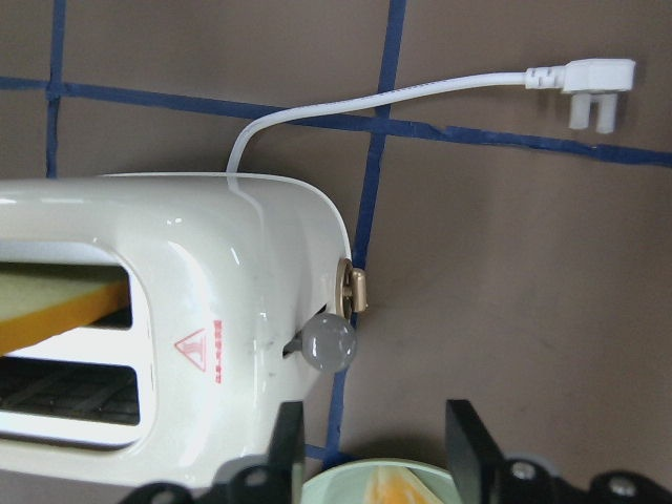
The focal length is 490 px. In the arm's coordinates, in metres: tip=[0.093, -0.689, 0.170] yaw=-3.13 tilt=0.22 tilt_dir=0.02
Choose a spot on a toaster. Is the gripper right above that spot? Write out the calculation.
Toaster: pixel (210, 252)
Going straight down, the gripper lands at: (414, 313)
Gap right in the picture ≈ -0.061 m
Gap up in the picture ≈ 0.058 m
Picture right, in the arm's axes = (cos(yaw), sin(yaw)) = (cos(-3.13), sin(-3.13)) = (-1.000, -0.012)
Picture up, in the arm's axes = (-sin(yaw), cos(yaw)) = (0.012, -1.000)
Move = gap right × picture right + gap up × picture up = -0.061 × (-1.000, -0.012) + 0.058 × (0.012, -1.000) = (0.062, -0.057) m
Goal = tip + move = (0.093, -0.689) + (0.062, -0.057) = (0.155, -0.746) m
Length of the move = √(0.062² + (-0.057)²) = 0.084 m
Lined up (within 0.02 m)? 0.084 ≥ 0.02, so no
